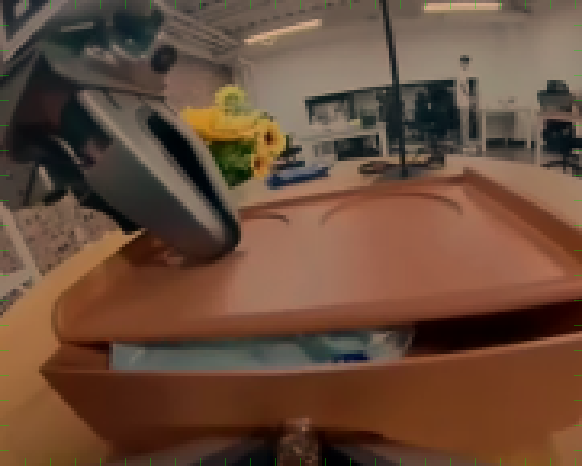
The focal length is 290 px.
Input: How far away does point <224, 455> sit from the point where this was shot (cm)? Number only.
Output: 7.4
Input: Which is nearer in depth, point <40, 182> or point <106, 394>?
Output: point <106, 394>
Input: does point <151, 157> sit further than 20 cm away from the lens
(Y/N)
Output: N
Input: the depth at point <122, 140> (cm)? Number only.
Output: 13.3
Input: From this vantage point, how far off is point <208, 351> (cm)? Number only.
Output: 10.6
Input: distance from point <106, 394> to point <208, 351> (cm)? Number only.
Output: 5.2
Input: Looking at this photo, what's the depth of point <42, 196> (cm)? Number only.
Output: 15.0
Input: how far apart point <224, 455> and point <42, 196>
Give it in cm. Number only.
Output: 17.6
